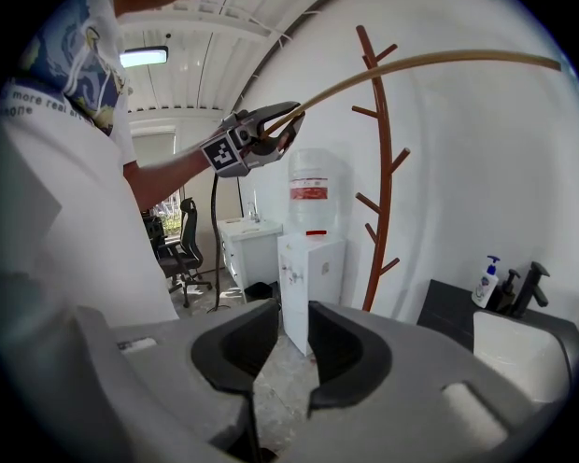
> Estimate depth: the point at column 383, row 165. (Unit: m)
~0.32 m
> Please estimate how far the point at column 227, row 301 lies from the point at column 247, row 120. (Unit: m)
~1.67 m
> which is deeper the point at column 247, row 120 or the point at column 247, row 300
the point at column 247, row 300
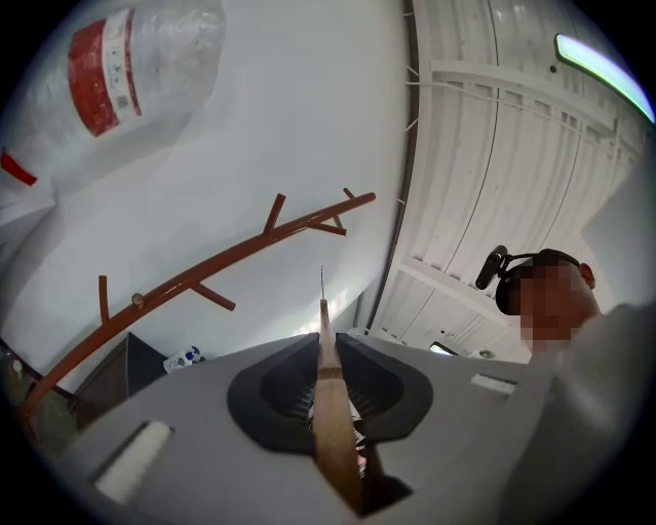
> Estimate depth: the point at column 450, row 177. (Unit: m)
~1.02 m
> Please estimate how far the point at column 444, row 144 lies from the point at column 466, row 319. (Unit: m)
~1.89 m
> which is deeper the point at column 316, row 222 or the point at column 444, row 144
the point at column 444, row 144
